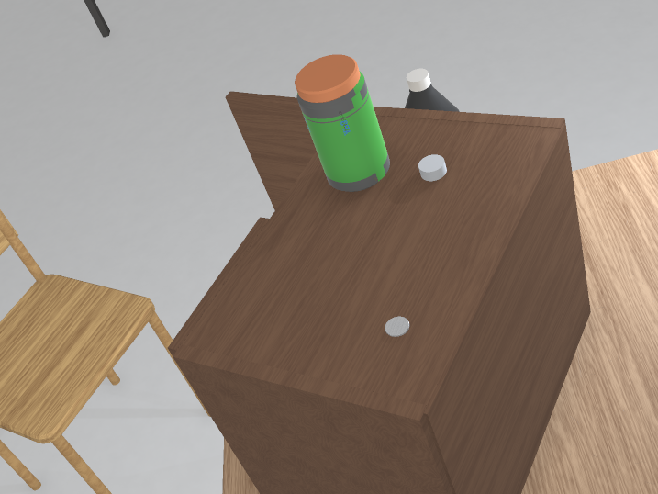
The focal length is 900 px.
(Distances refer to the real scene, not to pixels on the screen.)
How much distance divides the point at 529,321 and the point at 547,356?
0.10m

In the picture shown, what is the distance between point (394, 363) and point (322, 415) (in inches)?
3.58

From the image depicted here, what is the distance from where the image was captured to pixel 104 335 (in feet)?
7.20

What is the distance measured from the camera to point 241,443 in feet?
3.37

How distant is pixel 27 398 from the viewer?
211.3 centimetres

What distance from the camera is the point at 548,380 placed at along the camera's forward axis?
1.11m

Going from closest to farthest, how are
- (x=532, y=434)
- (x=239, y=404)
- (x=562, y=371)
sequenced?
1. (x=239, y=404)
2. (x=532, y=434)
3. (x=562, y=371)

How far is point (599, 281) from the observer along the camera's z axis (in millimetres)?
1274

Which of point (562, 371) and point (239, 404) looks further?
point (562, 371)

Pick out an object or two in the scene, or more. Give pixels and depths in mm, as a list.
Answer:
- coin [396,326]: 878 mm
- jar [342,122]: 972 mm
- cap [432,167]: 1015 mm

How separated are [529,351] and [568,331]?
0.15 meters

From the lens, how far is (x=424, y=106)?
1215mm

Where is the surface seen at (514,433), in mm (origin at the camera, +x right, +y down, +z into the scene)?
(210, 212, 1021)

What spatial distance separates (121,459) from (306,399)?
178.8cm

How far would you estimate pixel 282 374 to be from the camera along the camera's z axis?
878 mm

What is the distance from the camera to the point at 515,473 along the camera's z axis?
1045 mm

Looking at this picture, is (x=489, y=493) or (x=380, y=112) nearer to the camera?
(x=489, y=493)

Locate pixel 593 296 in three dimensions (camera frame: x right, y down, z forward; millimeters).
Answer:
(368, 68, 1259)
